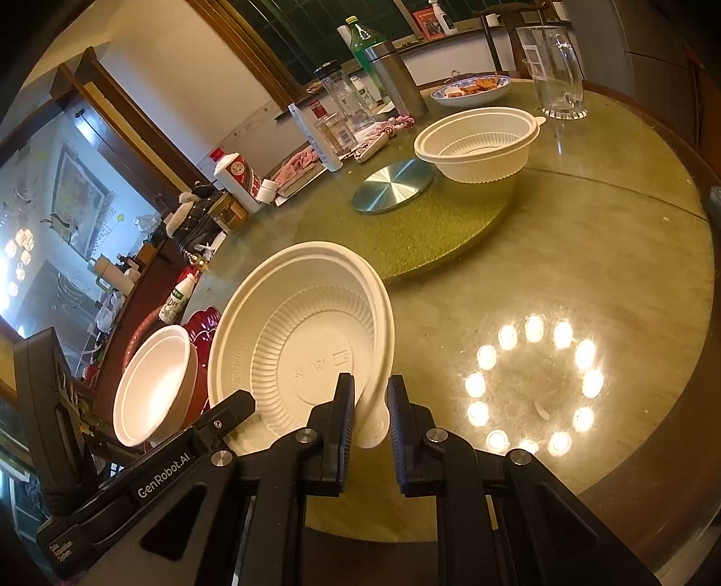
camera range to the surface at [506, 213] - 25.6 cm
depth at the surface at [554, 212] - 22.6 cm
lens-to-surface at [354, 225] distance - 34.2 cm
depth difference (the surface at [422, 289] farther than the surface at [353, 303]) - 7.9 cm
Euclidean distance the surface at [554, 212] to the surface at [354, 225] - 24.0 cm
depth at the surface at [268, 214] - 55.2 cm
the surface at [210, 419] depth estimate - 13.2 cm
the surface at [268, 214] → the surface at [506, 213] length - 47.9 cm
